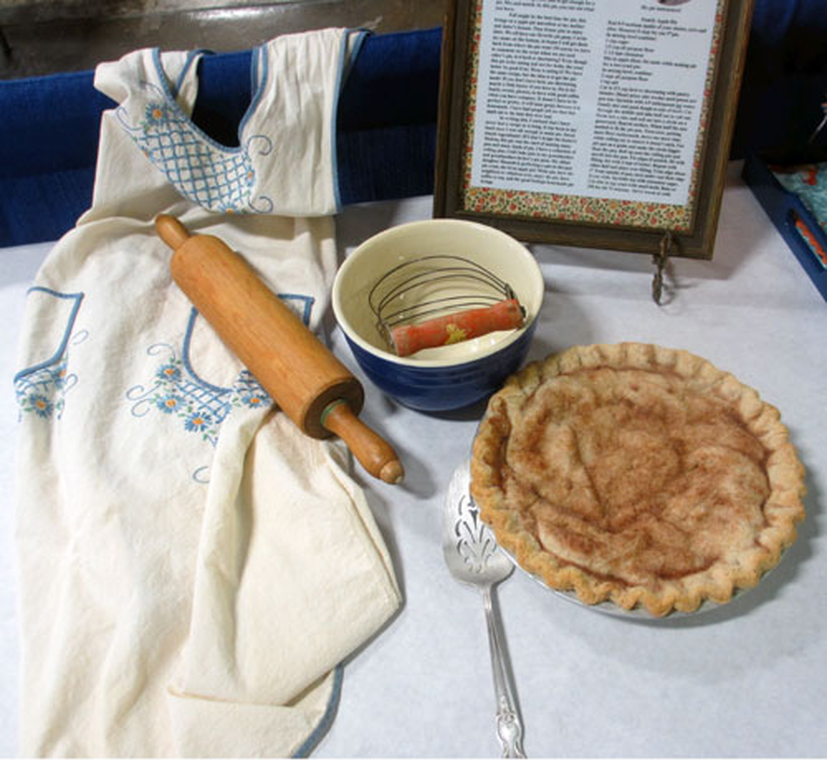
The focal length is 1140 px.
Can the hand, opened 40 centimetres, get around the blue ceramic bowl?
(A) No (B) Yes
(B) Yes
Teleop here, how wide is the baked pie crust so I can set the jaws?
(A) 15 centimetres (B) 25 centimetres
(B) 25 centimetres
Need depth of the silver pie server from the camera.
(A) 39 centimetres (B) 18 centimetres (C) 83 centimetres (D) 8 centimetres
(C) 83 centimetres
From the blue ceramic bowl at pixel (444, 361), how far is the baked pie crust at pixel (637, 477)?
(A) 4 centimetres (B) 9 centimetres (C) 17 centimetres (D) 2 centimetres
(C) 17 centimetres
